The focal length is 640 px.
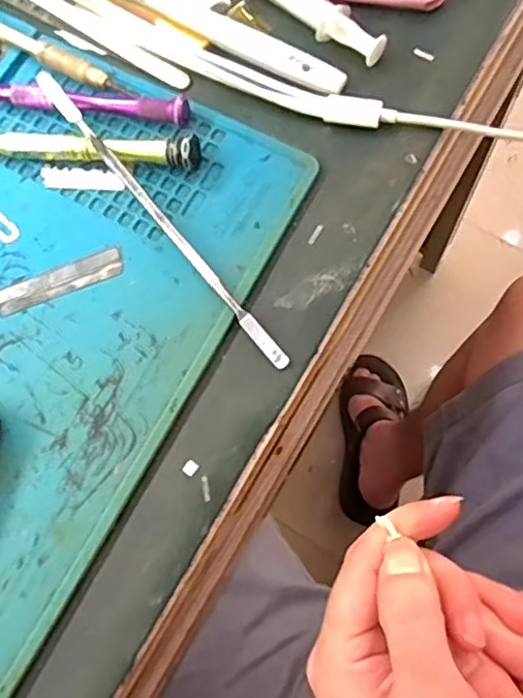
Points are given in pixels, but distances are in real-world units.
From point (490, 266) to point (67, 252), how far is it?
90.3cm

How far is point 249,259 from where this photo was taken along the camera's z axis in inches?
11.08

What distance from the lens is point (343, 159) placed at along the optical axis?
29.2 cm

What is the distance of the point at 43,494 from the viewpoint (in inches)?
10.48

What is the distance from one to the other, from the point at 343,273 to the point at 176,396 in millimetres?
89

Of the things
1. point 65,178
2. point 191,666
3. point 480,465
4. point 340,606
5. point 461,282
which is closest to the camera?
point 340,606

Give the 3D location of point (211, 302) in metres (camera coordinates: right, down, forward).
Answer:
(-0.021, -0.020, 0.278)

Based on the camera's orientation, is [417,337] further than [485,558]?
Yes

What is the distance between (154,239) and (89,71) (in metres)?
0.090

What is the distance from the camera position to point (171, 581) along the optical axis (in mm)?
253

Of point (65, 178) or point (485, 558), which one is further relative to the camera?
point (485, 558)

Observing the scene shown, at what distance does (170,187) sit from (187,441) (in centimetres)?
11.6

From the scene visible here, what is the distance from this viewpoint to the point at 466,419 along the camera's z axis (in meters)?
0.551

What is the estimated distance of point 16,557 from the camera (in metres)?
0.262

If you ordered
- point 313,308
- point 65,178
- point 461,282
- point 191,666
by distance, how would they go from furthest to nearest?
point 461,282 > point 191,666 > point 65,178 > point 313,308

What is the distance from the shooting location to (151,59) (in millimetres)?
312

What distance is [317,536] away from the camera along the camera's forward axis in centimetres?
98.6

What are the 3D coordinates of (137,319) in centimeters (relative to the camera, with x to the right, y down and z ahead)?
(-5.3, -1.3, 28.1)

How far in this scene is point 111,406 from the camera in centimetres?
27.2

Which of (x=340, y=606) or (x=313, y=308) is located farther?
(x=313, y=308)

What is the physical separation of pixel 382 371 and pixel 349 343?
61.2 cm

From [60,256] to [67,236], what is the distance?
0.010 meters

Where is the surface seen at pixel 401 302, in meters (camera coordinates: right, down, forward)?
(0.236, -0.078, 1.056)
